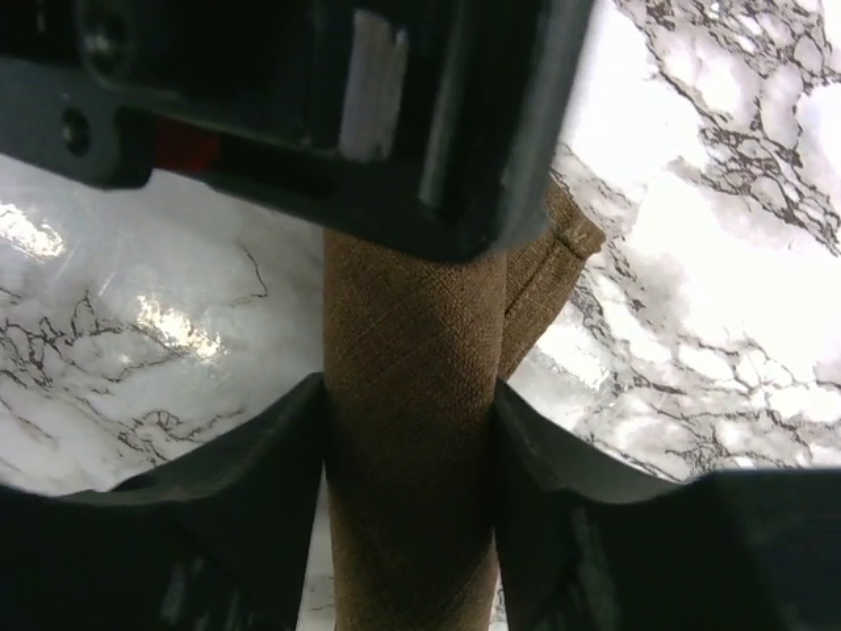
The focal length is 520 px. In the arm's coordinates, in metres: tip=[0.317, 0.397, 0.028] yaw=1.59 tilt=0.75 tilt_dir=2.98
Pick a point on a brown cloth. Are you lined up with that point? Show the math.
Brown cloth: pixel (422, 335)
Where the gripper would land, going straight down: (403, 386)
Error right in the picture ≈ -0.001 m
Error up in the picture ≈ 0.020 m
Picture right, in the arm's axes = (cos(yaw), sin(yaw)) = (cos(1.59), sin(1.59)) = (-0.019, 1.000)
Picture up, in the arm's axes = (-sin(yaw), cos(yaw)) = (-1.000, -0.019)
Move = error right * picture right + error up * picture up = -0.001 * (-0.019, 1.000) + 0.020 * (-1.000, -0.019) = (-0.020, -0.001) m
Target = tip + move = (0.317, 0.397) + (-0.020, -0.001) = (0.297, 0.396) m
Distance to move = sqrt((-0.020)^2 + (-0.001)^2) = 0.02002 m
Lined up (within 0.02 m)? 0.02002 >= 0.02, so no
